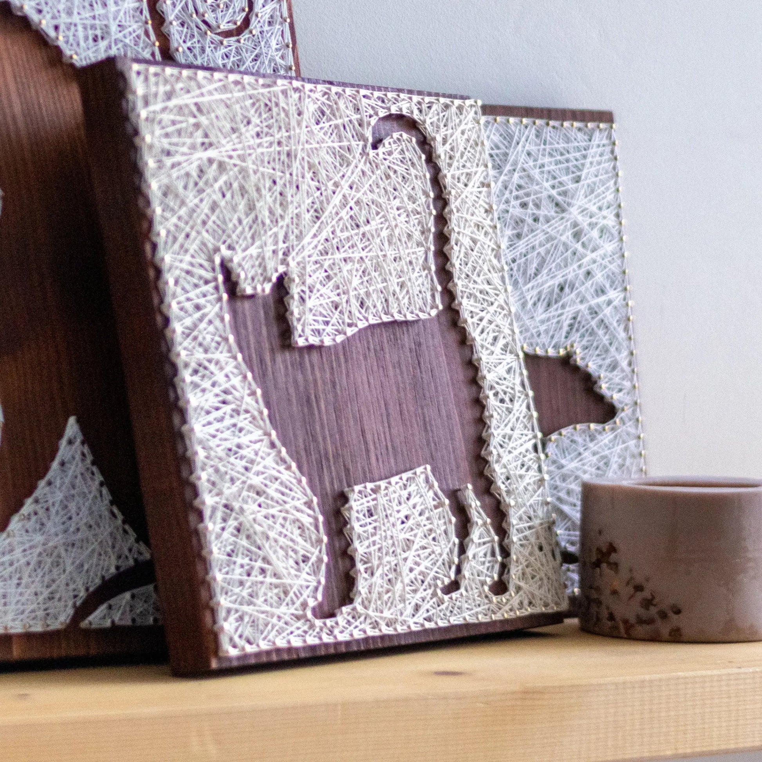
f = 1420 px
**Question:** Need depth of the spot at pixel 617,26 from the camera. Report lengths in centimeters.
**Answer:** About 59.8 cm

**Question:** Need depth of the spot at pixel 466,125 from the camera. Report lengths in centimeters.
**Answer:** About 52.4 cm

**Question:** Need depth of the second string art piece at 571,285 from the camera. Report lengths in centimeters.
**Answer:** About 56.6 cm

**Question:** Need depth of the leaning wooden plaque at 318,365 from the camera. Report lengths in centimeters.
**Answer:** About 47.7 cm

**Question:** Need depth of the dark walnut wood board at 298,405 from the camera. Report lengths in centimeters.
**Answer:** About 47.1 cm

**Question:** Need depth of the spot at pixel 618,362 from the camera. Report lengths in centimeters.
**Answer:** About 57.3 cm

